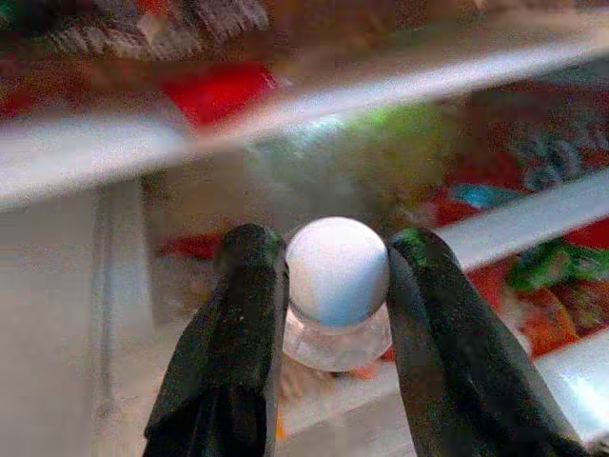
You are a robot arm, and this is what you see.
Prompt: What's the depth to the spot at pixel column 437, row 353?
Response: 63 mm

Prompt: Estimate how far from the lens the spot at pixel column 324, row 220 is.
Response: 99 mm

Prompt: How far does the spot at pixel column 573, row 298 lie from the point of view of this shot?
Response: 408 mm

Prompt: At what distance from the camera does the spot at pixel column 127, row 152 appear?
Response: 119 mm

